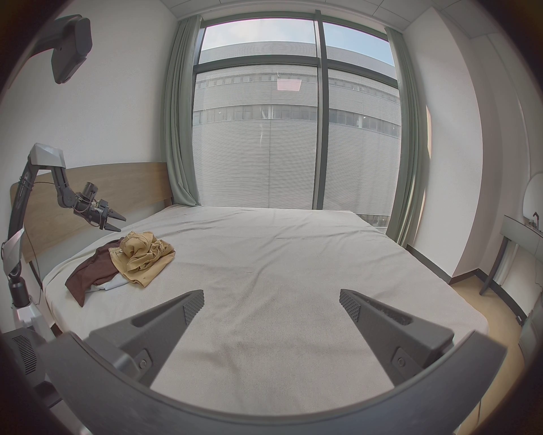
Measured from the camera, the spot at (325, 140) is 4.2 ft away.
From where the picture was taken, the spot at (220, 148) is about 4.8 ft away.
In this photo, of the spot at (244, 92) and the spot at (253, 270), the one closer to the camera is the spot at (253, 270).
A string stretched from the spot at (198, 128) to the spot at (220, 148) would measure 1.2 ft.
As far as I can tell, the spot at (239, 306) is 1.2 ft from the camera.
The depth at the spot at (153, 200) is 3.9 ft.
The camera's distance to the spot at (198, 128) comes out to 4.6 ft.
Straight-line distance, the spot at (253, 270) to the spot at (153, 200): 4.3 ft.
